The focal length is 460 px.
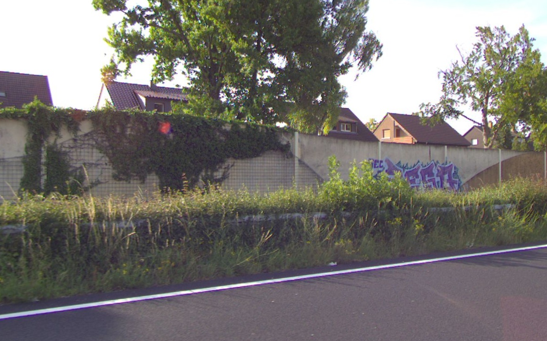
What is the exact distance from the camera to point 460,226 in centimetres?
1047

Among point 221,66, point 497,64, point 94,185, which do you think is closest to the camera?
point 94,185

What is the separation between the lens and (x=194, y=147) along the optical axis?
66.6 feet

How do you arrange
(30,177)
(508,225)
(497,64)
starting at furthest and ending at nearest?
(497,64), (30,177), (508,225)

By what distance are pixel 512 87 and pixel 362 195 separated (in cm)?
3421

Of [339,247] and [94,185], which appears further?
[94,185]

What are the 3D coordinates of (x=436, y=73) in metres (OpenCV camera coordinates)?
(15.48, -8.95, 45.29)

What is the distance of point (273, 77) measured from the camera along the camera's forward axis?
2411cm

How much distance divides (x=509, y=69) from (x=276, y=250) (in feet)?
131

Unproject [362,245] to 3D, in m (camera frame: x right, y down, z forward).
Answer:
(1.53, 1.25, 8.21)

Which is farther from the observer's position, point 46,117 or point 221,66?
point 221,66

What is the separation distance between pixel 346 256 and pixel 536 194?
7.45 m

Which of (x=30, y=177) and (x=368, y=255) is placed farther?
(x=30, y=177)

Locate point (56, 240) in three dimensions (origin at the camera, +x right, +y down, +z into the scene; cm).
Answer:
(-287, 89, 588)

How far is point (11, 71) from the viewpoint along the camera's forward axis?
3829 cm

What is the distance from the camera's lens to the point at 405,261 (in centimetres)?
758

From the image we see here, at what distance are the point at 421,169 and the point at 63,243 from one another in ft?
86.4

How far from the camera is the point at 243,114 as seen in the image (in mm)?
26447

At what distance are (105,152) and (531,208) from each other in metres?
14.7

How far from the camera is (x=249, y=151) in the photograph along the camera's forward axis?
22.0 meters

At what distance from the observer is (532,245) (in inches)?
379

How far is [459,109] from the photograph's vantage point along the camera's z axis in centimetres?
4205

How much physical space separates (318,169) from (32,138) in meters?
14.0
